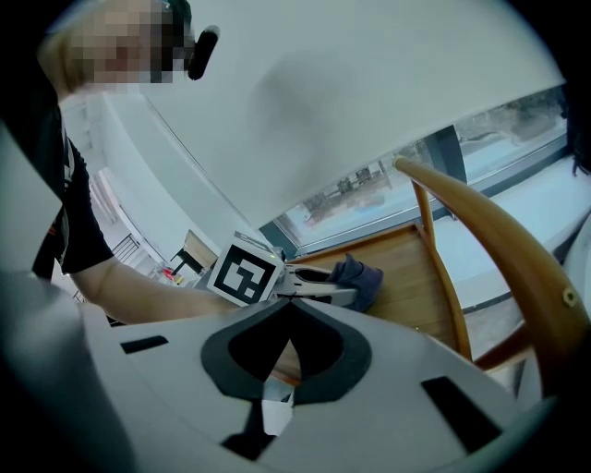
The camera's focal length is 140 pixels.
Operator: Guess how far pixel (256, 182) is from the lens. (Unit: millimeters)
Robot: It's 574 mm away.
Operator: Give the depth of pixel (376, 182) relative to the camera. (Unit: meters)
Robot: Roughly 0.620 m.
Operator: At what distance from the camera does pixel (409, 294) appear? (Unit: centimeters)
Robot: The camera is 15.6 cm from pixel (409, 294).
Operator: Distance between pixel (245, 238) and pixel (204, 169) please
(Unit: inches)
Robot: Just about 28.2 in.
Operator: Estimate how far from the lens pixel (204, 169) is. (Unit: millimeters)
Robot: 634 mm, roughly.
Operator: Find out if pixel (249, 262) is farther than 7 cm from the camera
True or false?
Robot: true
